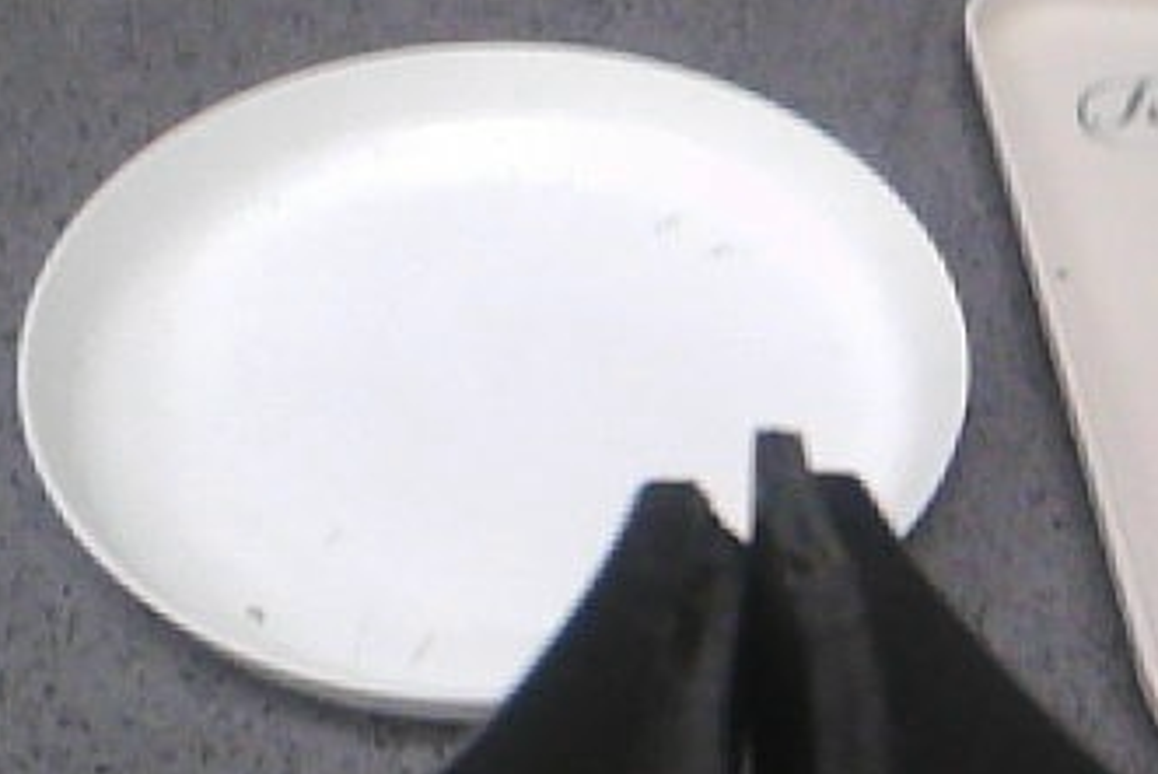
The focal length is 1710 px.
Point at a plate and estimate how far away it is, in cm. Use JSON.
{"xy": [369, 348], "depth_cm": 35.8}
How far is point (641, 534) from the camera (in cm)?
11.0
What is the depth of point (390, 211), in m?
0.391
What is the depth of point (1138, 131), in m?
0.441
